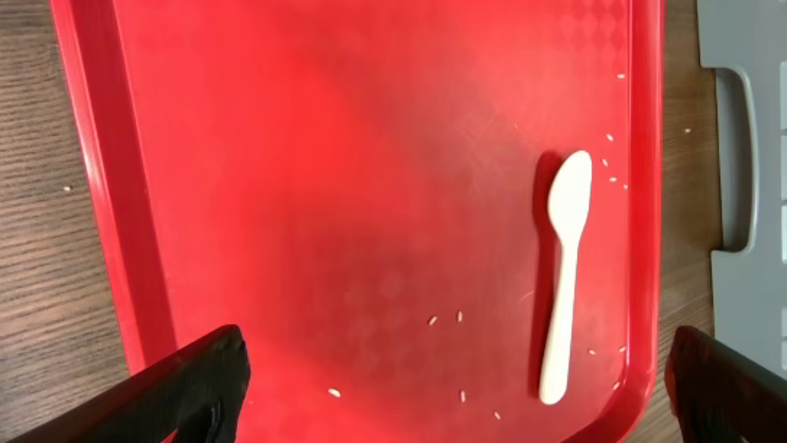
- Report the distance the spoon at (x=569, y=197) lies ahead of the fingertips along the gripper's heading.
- 17.2 cm
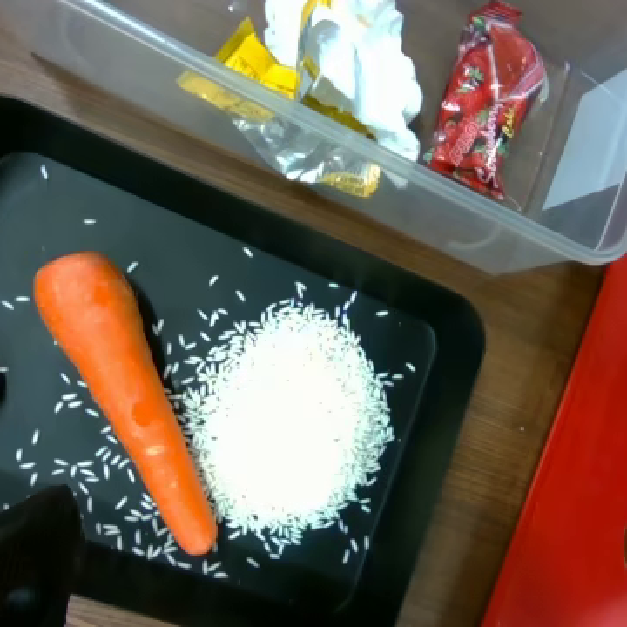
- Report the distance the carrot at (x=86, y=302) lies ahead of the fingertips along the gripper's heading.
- 15.0 cm
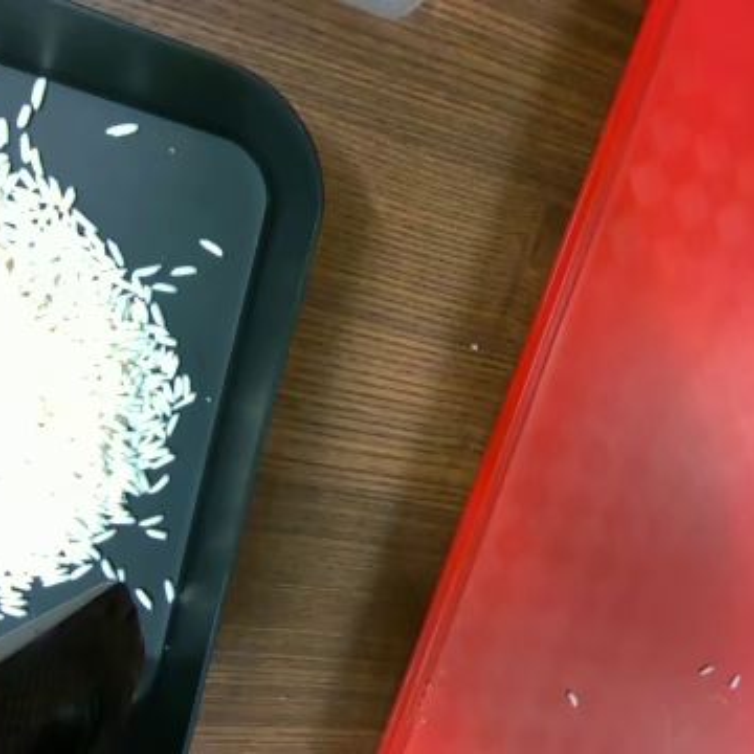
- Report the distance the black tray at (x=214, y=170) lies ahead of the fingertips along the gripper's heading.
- 10.8 cm
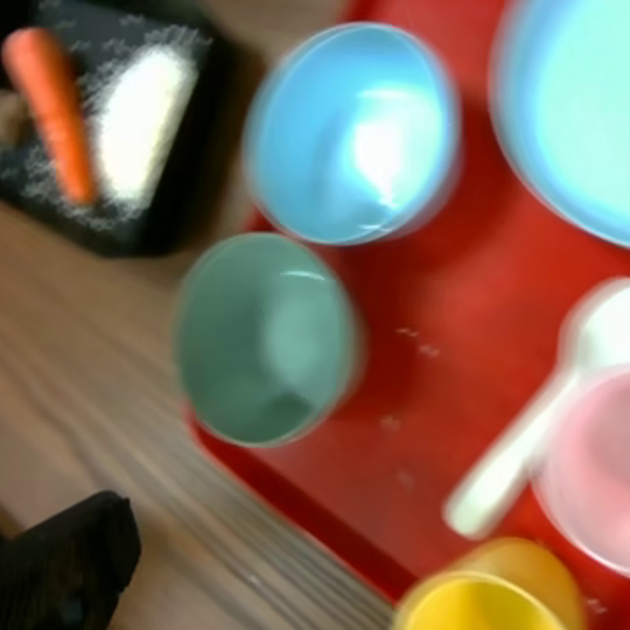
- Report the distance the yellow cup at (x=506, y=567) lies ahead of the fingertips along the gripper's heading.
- 10.1 cm
